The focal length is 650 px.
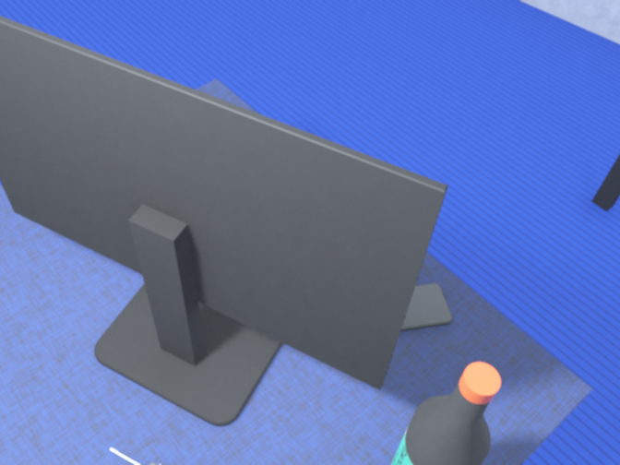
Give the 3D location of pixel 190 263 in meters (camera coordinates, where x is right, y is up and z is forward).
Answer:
(-0.130, -0.034, 0.700)

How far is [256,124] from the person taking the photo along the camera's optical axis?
0.502m

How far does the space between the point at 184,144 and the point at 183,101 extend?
5.1cm

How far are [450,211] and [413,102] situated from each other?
1.849 feet

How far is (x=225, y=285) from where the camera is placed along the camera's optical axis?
0.710 m

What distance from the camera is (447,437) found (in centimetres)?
59.3

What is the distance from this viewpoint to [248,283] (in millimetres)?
684

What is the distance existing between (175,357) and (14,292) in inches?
10.48

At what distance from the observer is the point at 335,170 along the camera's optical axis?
0.498 meters

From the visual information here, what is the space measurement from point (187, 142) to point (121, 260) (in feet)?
0.939

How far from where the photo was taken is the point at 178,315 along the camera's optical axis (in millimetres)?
758

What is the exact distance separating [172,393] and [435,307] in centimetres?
38.3

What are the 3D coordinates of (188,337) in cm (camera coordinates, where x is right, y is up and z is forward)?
(-14.9, -12.9, 79.0)

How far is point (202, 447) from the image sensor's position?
79.4 cm

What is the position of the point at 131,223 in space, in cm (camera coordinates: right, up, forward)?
(-18.2, 0.9, 65.4)

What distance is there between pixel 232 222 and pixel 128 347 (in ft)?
1.112

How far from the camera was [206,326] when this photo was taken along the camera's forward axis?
2.914ft

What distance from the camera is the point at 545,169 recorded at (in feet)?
7.798
